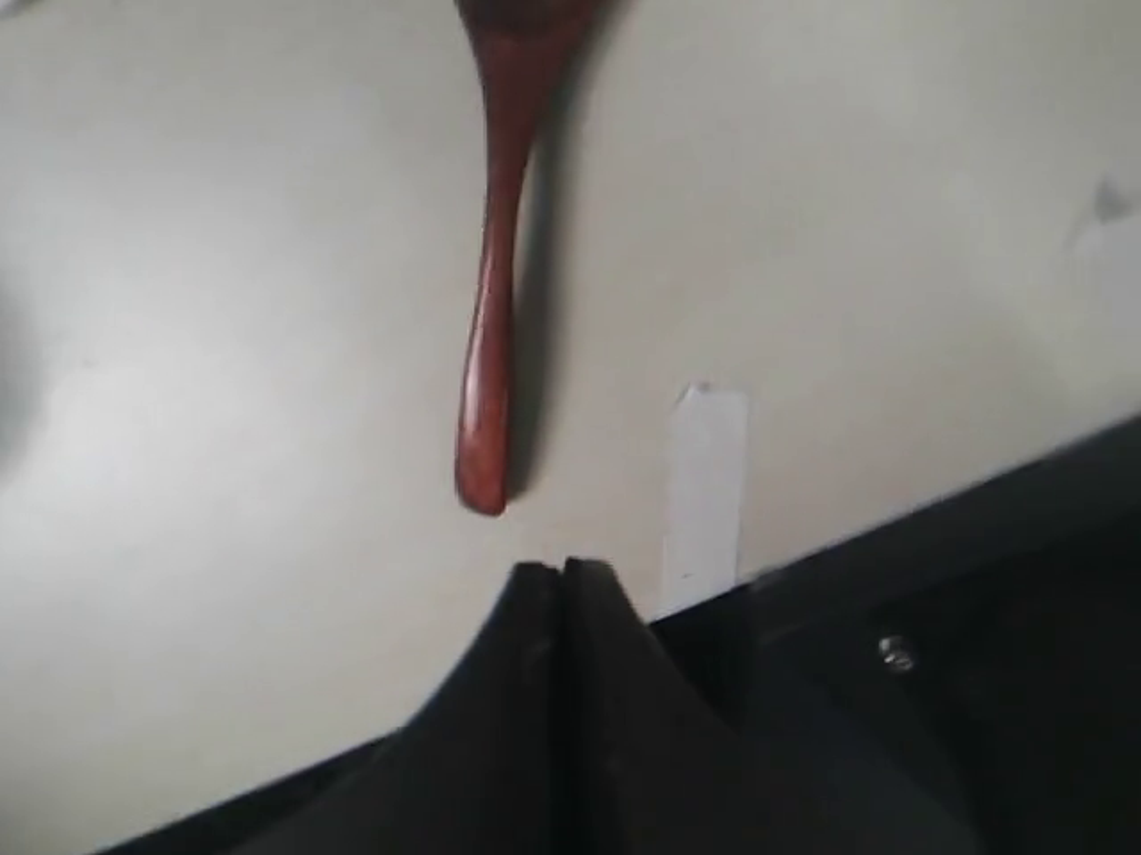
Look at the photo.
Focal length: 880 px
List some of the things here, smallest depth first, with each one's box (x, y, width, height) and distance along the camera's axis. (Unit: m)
1. red wooden spoon: [455, 0, 151, 517]; 0.189 m
2. white tape strip: [660, 385, 89, 231]; 0.229 m

